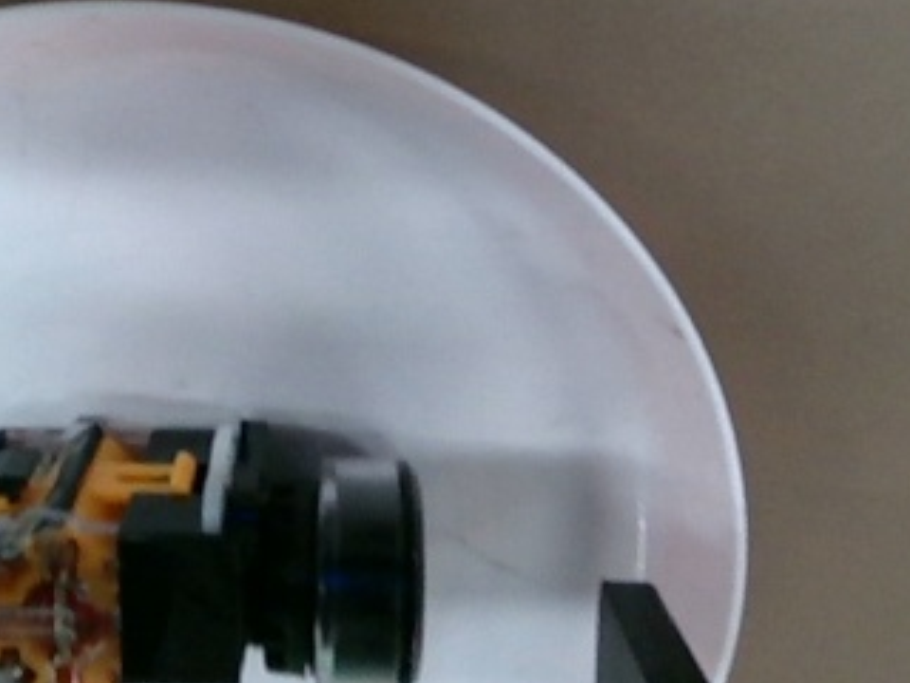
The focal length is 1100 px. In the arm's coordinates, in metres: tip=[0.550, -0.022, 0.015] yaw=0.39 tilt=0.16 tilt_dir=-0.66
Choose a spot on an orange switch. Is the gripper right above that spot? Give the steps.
Orange switch: at (166, 567)
Going straight down, the gripper lands at: (284, 607)
Error right in the picture ≈ -0.015 m
Error up in the picture ≈ 0.014 m
Picture right, in the arm's axes = (cos(yaw), sin(yaw)) = (cos(0.39), sin(0.39)) = (0.925, 0.380)
Picture up, in the arm's axes = (-sin(yaw), cos(yaw)) = (-0.380, 0.925)
Move = error right × picture right + error up × picture up = -0.015 × (0.925, 0.380) + 0.014 × (-0.380, 0.925) = (-0.019, 0.007) m
Target = tip + move = (0.550, -0.022) + (-0.019, 0.007) = (0.531, -0.015) m
Distance to move = √((-0.019)² + 0.007²) = 0.02025 m
Lined up (within 0.02 m)? 0.02025 ≥ 0.02, so no
